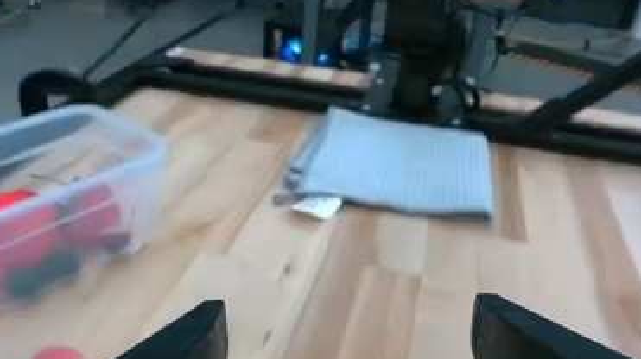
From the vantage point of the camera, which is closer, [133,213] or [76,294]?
[76,294]

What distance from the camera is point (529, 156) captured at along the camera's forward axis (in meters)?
0.672

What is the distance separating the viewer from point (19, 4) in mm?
4343

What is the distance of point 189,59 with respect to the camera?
82.8 centimetres

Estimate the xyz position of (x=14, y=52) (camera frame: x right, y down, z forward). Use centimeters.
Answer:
(-194.3, -80.5, 352.4)

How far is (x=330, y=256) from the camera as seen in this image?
46.0 centimetres

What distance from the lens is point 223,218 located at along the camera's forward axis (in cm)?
49.6

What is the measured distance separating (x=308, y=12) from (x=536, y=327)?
2089mm

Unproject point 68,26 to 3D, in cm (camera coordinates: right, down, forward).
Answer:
(-184.6, -111.4, 409.5)

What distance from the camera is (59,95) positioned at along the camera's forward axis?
26.27 inches

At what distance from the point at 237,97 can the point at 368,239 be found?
34.1 centimetres

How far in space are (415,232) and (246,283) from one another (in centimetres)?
16.8

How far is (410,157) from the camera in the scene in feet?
2.004

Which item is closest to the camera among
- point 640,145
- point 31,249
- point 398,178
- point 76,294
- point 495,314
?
point 495,314

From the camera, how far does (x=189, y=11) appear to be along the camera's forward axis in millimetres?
4345

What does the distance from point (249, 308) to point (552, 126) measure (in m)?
0.468

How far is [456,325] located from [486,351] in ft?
1.042

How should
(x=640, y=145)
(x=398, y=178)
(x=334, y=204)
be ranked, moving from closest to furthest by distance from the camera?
(x=334, y=204) < (x=398, y=178) < (x=640, y=145)

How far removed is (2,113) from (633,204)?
2.918 metres

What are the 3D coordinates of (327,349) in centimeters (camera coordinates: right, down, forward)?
(0.4, 11.4, 36.7)

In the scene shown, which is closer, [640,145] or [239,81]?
[640,145]

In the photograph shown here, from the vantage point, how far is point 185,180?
0.551 m

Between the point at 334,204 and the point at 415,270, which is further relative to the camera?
the point at 334,204
